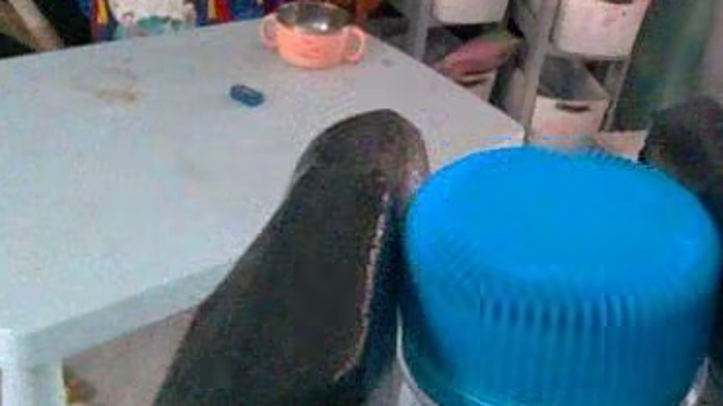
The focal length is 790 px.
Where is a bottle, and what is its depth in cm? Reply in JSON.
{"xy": [564, 272], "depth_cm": 6.7}
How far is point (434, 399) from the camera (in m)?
0.072
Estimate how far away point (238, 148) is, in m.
0.942
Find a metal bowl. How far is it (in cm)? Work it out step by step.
Position in the image: (309, 16)
Edges: (276, 18), (350, 18)
Size in the image = 350 - 276 = 74 px
Actual size ≈ 10.9 cm
Distance from the camera = focal length * actual size / size in the image = 790 * 10.9 / 74 = 116.4 cm
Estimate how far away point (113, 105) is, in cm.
96.7
